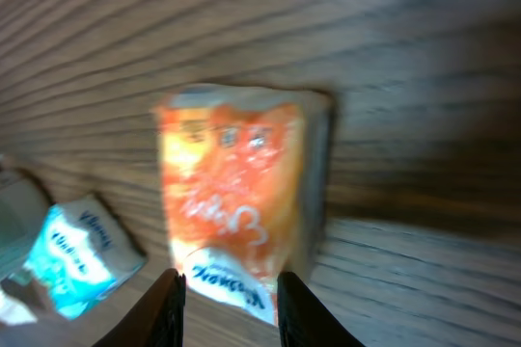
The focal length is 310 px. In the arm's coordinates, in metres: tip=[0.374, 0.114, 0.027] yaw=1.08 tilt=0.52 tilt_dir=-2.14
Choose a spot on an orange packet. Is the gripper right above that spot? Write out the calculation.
Orange packet: pixel (244, 133)
Spot straight below the gripper: (239, 285)
Error right in the picture: about -0.003 m
Error up in the picture: about 0.046 m
Picture right, in the arm's axes = (cos(yaw), sin(yaw)) = (cos(1.08), sin(1.08)) = (0.471, 0.882)
Picture up, in the arm's axes = (-sin(yaw), cos(yaw)) = (-0.882, 0.471)
Move = error right * picture right + error up * picture up = -0.003 * (0.471, 0.882) + 0.046 * (-0.882, 0.471) = (-0.042, 0.019) m
Goal = tip + move = (0.374, 0.114) + (-0.042, 0.019) = (0.332, 0.133) m
Length of the move = sqrt((-0.042)^2 + 0.019^2) = 0.046 m
Lined up (within 0.02 m)? 0.046 >= 0.02, so no
